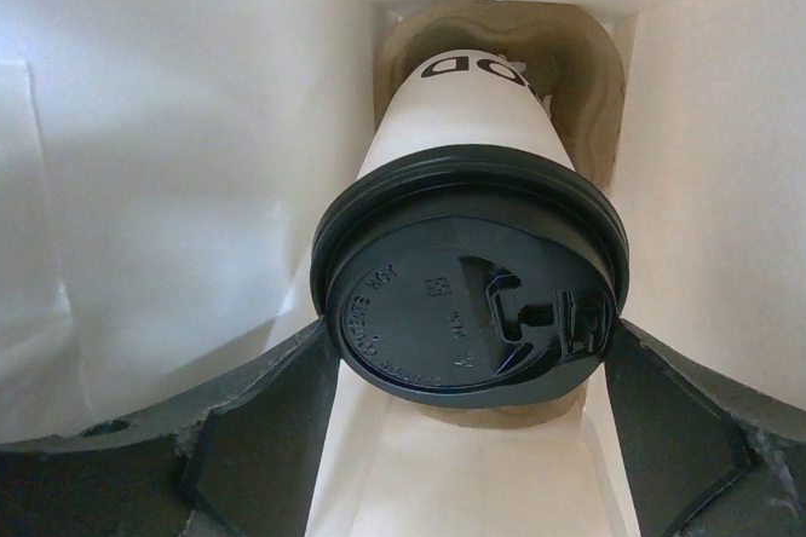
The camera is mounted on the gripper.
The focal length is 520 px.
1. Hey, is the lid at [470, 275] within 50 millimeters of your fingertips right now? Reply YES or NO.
YES.
